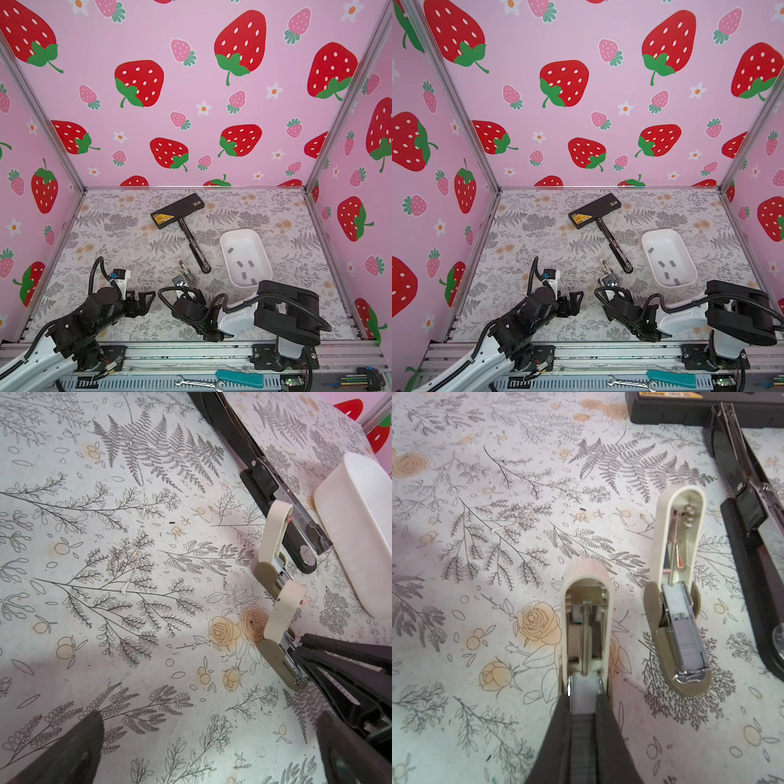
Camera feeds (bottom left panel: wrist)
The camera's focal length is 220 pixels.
end-effector offset to the tray @ (382, 537) (cm; positive means left and up and forward) = -22.1, 2.6, 21.7
